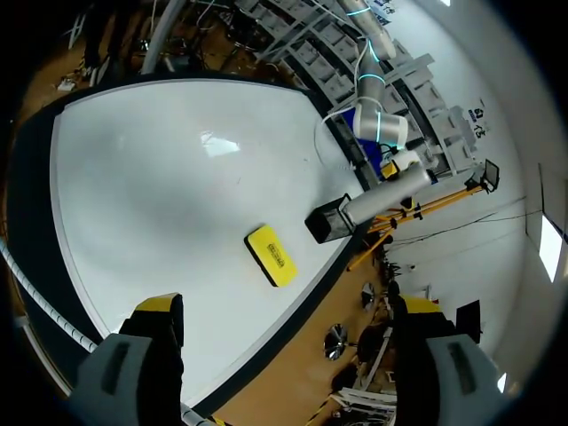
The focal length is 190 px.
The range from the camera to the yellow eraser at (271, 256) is 31.3 cm.
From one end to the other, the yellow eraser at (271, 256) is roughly 10.9 cm.
